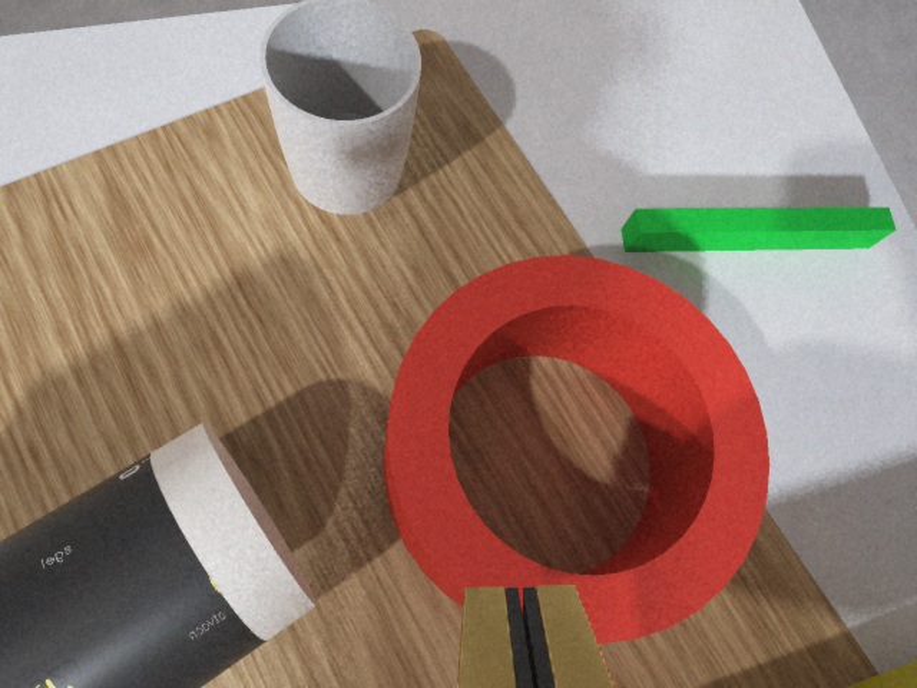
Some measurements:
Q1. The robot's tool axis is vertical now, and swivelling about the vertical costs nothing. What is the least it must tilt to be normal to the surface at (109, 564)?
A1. 8°

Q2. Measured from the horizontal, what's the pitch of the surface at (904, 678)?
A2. 90°

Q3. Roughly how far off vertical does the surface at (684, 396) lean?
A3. 0°

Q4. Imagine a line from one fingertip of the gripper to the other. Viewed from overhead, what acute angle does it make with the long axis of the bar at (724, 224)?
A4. 3°

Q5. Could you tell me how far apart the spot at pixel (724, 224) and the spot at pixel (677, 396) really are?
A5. 83 mm

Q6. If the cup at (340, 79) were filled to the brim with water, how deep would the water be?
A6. 53 mm

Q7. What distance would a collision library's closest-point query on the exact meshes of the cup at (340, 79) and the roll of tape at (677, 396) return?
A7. 54 mm

